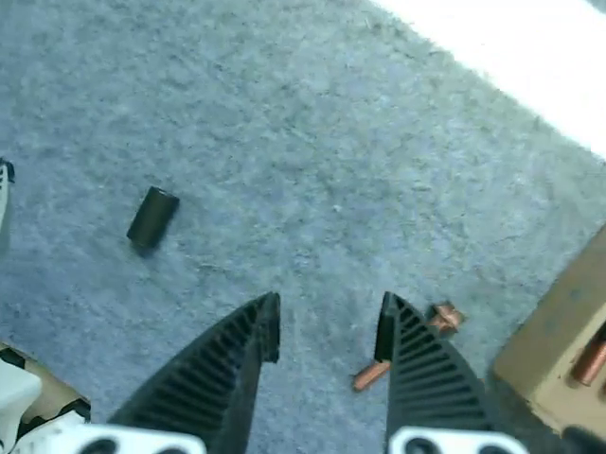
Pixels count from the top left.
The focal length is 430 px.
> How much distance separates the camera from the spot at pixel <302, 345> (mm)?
254 millimeters.
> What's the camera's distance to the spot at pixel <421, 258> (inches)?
10.0 inches.
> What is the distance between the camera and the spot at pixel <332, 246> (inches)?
10.1 inches.
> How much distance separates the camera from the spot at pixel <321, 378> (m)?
0.253 meters.
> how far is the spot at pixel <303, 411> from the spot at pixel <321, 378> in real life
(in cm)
2.2 centimeters.
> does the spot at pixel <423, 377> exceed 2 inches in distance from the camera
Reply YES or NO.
YES.
